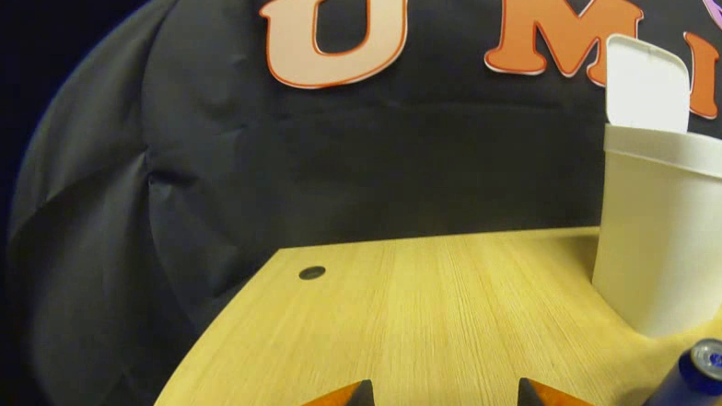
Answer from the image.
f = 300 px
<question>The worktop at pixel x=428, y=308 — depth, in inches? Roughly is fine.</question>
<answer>15 in</answer>
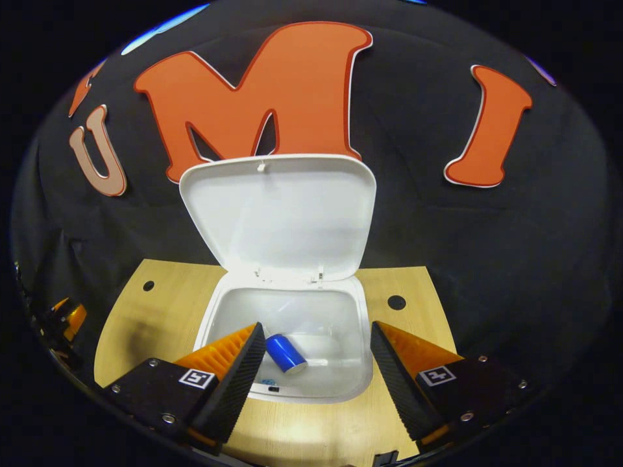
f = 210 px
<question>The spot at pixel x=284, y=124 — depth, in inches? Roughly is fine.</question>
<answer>10 in</answer>
